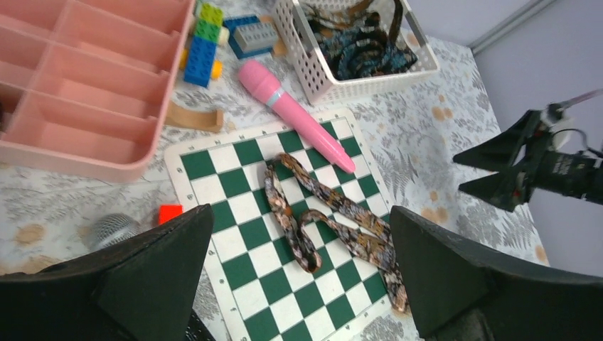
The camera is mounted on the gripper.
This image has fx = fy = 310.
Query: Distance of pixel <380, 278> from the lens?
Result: 48.2 cm.
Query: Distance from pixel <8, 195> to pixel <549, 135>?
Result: 65.6 cm.
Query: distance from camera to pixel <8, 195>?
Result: 30.6 cm.
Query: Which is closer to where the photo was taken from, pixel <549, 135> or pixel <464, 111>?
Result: Pixel <549, 135>.
